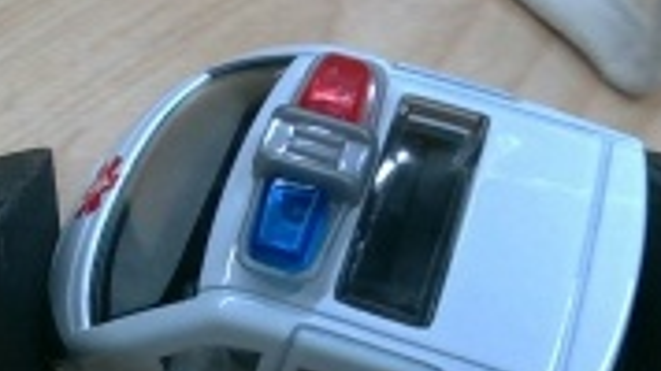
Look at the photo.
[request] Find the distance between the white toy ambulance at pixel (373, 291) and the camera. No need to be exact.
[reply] 3 in
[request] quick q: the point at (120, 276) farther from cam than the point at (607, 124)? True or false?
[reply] False
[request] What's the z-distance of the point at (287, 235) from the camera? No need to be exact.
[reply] 3 in
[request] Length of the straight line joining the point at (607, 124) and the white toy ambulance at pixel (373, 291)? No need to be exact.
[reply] 2 in
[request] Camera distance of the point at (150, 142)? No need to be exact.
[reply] 4 in
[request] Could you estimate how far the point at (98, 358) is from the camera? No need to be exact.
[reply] 3 in
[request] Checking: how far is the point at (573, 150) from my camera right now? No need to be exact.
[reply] 3 in
